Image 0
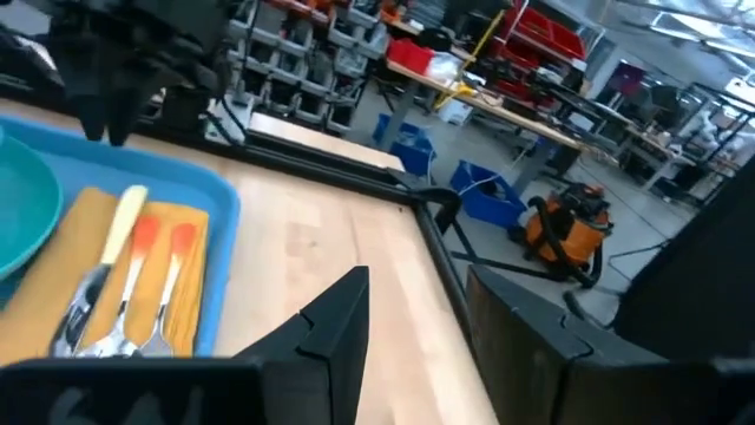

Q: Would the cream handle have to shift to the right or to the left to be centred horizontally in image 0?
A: Right.
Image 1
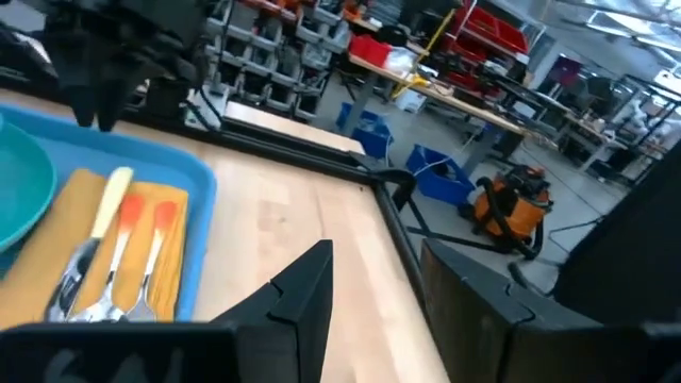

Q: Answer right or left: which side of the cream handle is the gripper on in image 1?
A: Right.
